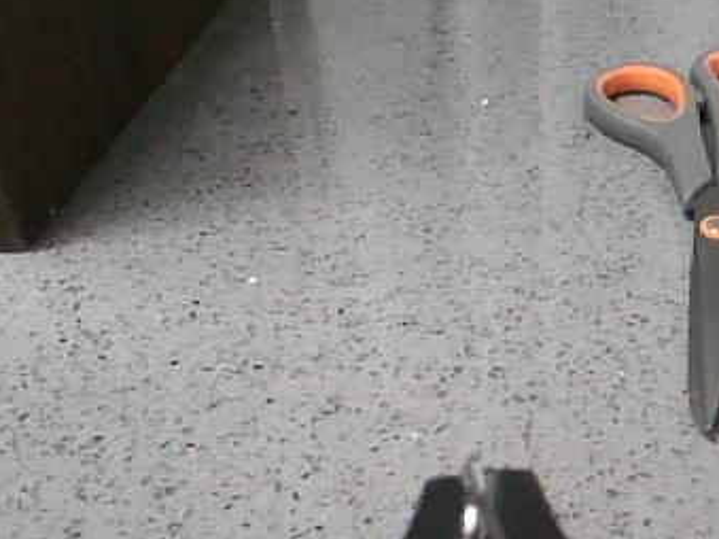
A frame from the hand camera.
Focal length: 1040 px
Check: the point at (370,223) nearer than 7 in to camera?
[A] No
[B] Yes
A
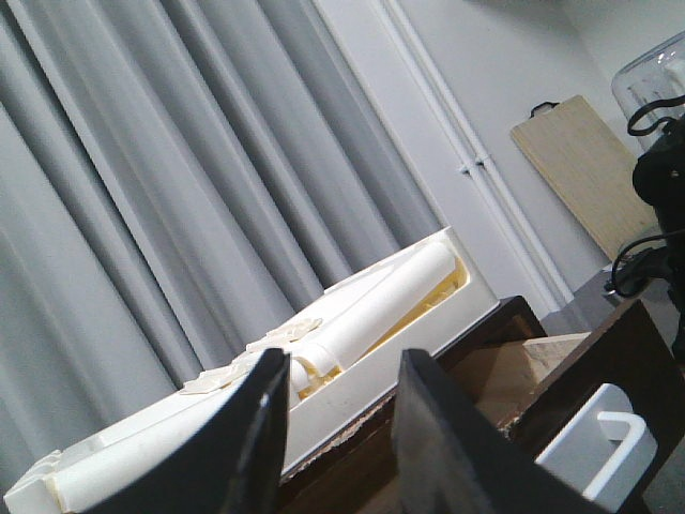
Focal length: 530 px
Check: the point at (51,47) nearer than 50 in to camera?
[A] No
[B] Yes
B
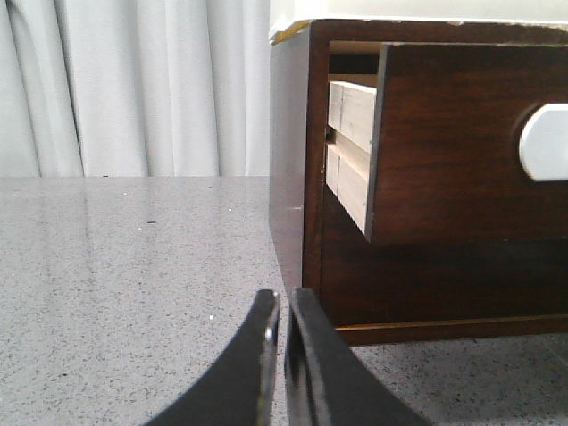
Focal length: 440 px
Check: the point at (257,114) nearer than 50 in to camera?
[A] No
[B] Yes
B
